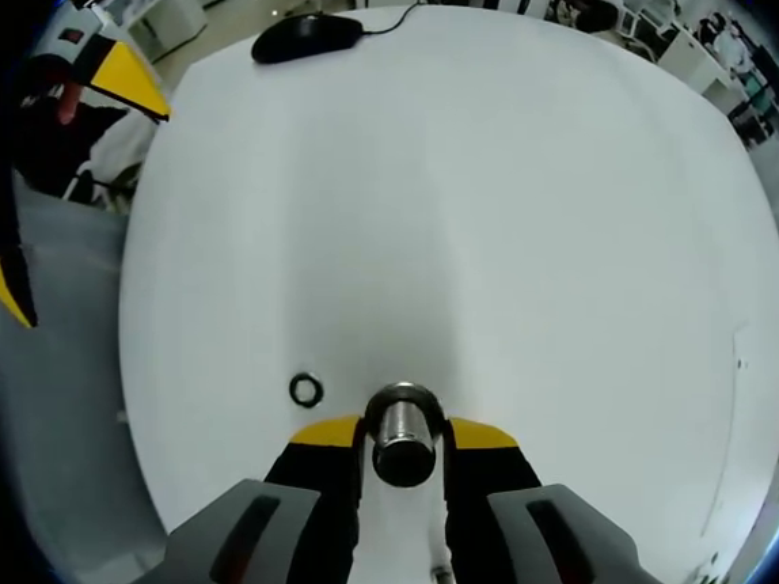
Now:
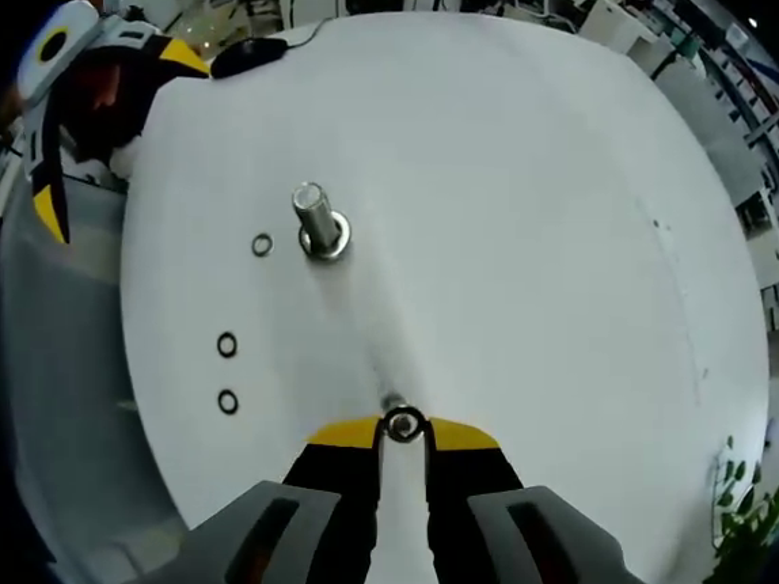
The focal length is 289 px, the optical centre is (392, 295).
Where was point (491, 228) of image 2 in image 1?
[605, 404]
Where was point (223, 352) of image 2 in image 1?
hidden
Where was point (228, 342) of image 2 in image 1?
hidden
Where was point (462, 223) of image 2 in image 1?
[577, 398]
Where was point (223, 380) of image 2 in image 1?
hidden
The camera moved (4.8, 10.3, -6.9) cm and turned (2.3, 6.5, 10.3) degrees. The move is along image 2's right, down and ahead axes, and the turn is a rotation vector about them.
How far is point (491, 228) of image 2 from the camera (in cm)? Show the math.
Match in image 1: (605, 404)
Lens distortion: too large to triangulate
Estimated depth ≈ 21.5 cm
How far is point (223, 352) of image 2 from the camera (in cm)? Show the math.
Match in image 1: hidden, so can't triangulate
Estimated depth ≈ 18.4 cm
